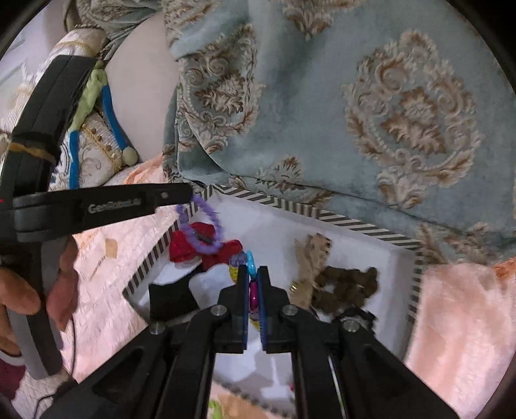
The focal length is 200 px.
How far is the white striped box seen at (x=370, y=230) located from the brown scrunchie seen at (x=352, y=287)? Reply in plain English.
As the crow flies, the white striped box seen at (x=370, y=230) to the brown scrunchie seen at (x=352, y=287) is 79 millimeters.
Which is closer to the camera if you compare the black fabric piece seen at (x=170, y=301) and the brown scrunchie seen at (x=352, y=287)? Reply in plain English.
Comparing the black fabric piece seen at (x=170, y=301) with the brown scrunchie seen at (x=352, y=287), the nearer to the camera is the brown scrunchie.
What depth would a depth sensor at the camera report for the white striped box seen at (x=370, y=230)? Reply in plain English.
Seen from the camera, the white striped box seen at (x=370, y=230) lies at a depth of 213 millimeters.
